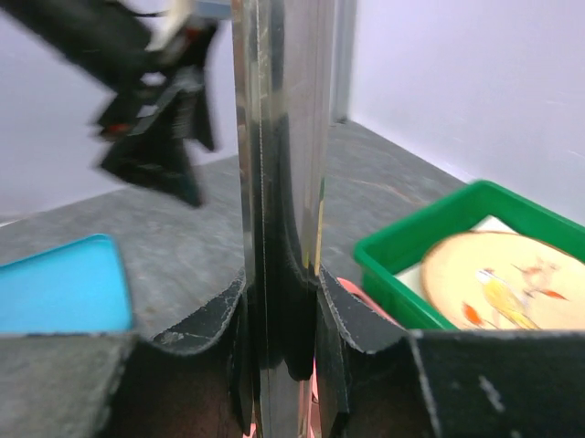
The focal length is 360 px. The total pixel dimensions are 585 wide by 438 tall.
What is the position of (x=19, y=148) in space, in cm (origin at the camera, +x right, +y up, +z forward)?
(-42.9, 11.3, 55.9)

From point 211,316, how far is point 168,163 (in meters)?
0.199

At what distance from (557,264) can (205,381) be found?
18.71 inches

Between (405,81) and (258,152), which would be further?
(405,81)

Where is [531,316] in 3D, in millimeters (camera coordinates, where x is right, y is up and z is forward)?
(246, -99, 361)

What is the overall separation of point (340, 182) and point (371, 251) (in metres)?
0.224

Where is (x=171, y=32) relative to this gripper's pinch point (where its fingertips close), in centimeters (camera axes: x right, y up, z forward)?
(-7.7, 14.4, 8.5)

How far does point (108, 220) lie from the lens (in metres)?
0.537

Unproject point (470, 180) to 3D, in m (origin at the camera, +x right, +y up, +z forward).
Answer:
(0.305, 0.067, 0.603)

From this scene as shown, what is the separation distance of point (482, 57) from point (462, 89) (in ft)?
0.181

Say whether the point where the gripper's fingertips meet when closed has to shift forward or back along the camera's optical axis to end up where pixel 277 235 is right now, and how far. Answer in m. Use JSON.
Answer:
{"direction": "back", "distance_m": 0.054}

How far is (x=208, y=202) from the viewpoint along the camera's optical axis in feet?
1.862

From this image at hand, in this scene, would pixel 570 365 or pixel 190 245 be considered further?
pixel 190 245

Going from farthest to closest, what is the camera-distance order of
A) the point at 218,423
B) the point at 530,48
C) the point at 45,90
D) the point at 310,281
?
the point at 45,90, the point at 530,48, the point at 310,281, the point at 218,423

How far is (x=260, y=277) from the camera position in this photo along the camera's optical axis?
0.335 ft

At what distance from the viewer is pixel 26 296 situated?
421 millimetres

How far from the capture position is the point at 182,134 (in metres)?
0.248

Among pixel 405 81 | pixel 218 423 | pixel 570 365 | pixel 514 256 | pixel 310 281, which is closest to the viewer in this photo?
pixel 570 365

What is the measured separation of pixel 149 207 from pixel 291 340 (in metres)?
0.505

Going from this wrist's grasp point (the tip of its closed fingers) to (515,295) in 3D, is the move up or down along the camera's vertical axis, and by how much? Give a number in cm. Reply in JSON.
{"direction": "down", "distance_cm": 6.1}

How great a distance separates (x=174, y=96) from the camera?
9.37 inches

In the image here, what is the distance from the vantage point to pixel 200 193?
28.9 cm

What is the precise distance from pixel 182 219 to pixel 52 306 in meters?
0.197

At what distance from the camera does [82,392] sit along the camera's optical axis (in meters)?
0.030

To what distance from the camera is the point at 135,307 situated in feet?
1.344

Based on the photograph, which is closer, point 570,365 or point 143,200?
point 570,365

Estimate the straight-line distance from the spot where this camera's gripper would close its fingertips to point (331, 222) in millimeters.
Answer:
378
